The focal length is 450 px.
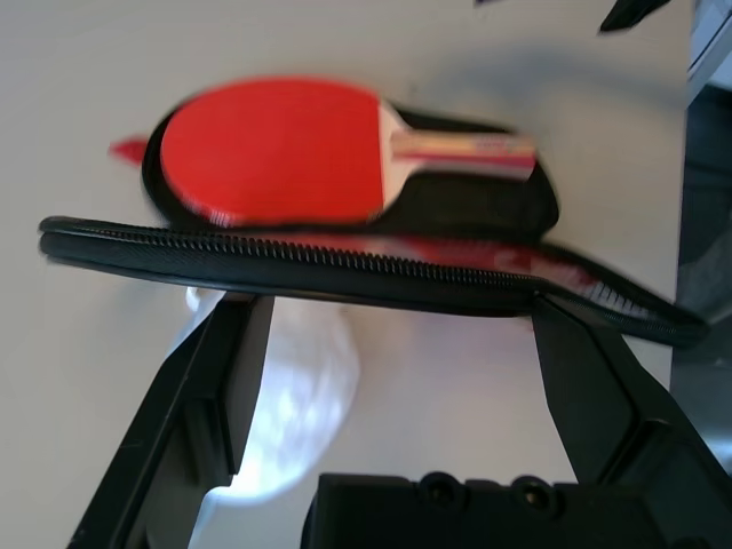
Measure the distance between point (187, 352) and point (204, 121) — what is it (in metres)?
0.271

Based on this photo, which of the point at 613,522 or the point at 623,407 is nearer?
the point at 613,522

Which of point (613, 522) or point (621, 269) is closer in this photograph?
point (613, 522)

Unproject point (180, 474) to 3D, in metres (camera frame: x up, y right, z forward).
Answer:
(-0.032, -0.031, 0.074)

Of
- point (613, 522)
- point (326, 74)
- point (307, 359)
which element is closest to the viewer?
point (613, 522)

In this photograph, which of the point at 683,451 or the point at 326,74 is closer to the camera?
the point at 683,451

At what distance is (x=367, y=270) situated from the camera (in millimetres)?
111

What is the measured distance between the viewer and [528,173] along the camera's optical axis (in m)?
0.311

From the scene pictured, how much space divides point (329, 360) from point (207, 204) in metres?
0.125

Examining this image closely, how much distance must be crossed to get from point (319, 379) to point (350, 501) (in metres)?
0.177

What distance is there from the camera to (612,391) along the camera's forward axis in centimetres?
8.6

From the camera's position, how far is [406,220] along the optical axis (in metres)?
0.282

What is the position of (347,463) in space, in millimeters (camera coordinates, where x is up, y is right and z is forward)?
(-94, -10, 228)

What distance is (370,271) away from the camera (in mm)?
111

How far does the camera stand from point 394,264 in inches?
4.45

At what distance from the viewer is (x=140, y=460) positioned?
0.214ft

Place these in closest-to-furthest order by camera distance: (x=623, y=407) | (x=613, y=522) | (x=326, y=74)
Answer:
(x=613, y=522) < (x=623, y=407) < (x=326, y=74)

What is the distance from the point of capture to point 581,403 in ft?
0.317

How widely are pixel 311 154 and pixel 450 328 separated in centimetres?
14.8

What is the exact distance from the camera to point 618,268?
292 mm

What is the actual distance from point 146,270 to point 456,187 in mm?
234

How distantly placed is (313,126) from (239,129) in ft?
0.169

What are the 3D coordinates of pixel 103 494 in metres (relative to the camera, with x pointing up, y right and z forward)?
(-0.029, -0.035, 0.060)
